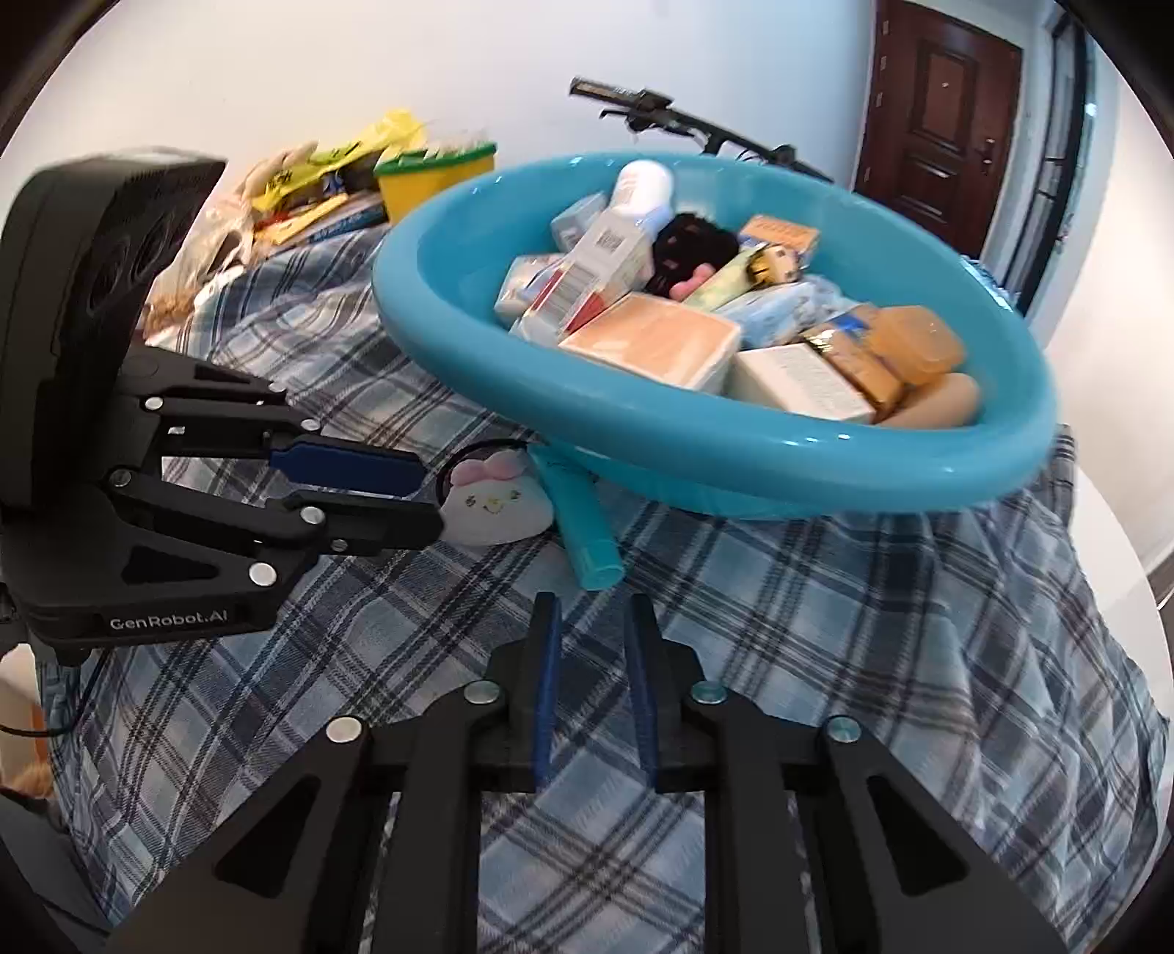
With respect to the smooth teal tube at column 588, row 541, what is the relative position of the bunny at column 495, row 501 along the camera's left/right, up/down and forward/back axes? Answer: Left 3.6 centimeters; up 1.5 centimeters; forward 0.4 centimeters
With the gripper fingers opening to 2.9 centimeters, is the smooth teal tube narrow enough to fit between them? Write 1 for yes and 0 for no. Answer: 1
